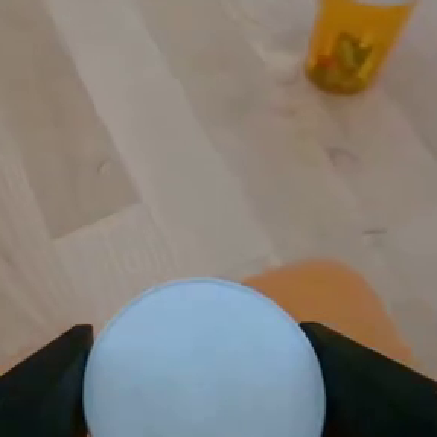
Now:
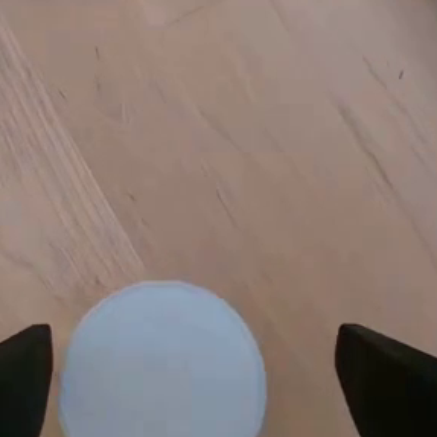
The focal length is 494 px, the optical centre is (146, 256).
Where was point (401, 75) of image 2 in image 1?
out of view
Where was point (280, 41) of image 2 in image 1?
out of view
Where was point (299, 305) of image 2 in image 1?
[435, 40]
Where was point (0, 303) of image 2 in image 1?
[241, 35]
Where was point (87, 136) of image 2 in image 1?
out of view
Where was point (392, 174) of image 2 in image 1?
out of view
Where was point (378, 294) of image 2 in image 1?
out of view
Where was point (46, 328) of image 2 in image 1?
on the gripper
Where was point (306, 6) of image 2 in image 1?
out of view
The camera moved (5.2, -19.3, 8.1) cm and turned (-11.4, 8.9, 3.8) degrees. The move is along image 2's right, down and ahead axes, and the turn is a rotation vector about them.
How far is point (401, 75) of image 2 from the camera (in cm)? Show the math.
Same point in image 1: out of view, so can't triangulate
Depth by eye ≈ 18.9 cm
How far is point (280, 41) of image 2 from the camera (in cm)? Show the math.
Same point in image 1: out of view, so can't triangulate
Depth by eye ≈ 18.8 cm
